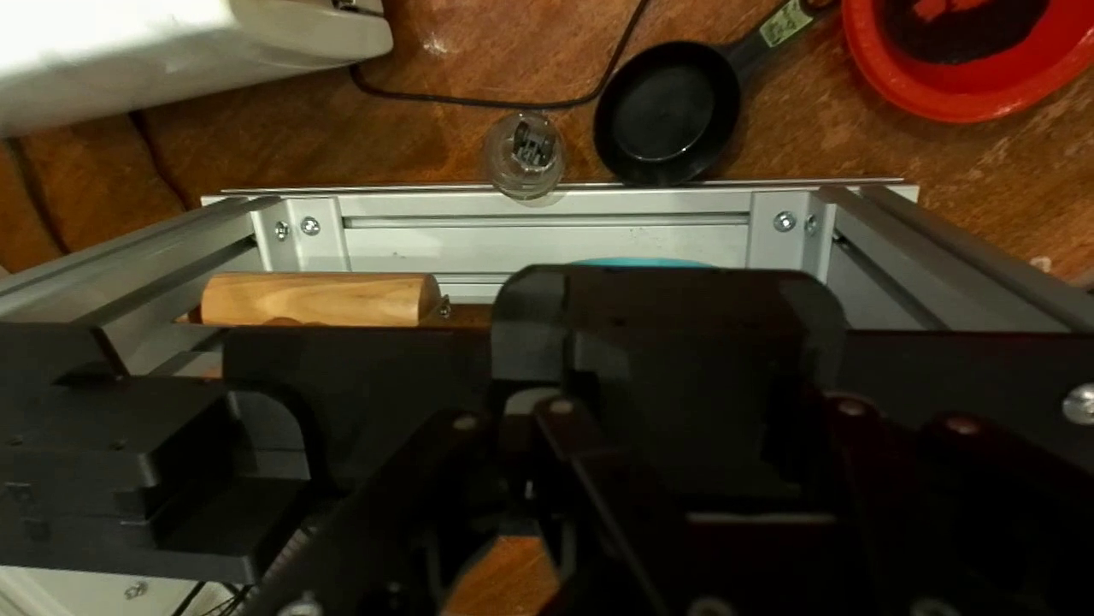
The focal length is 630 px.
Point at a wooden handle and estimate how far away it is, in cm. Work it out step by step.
Location: (320, 298)
Edge pixels: (203, 298), (440, 300)
Size in pixels = √((440 − 203)² + (300 − 298)²) = 237 px
Actual size ≈ 11.9 cm
Distance = focal length × actual size / size in pixels = 630 × 11.9 / 237 = 31.6 cm
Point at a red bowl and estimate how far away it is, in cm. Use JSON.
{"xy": [967, 99], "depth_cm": 35.4}
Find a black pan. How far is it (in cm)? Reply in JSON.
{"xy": [667, 114], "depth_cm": 41.4}
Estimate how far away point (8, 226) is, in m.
0.500
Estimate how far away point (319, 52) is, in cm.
29.9
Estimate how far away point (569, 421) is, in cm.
12.0
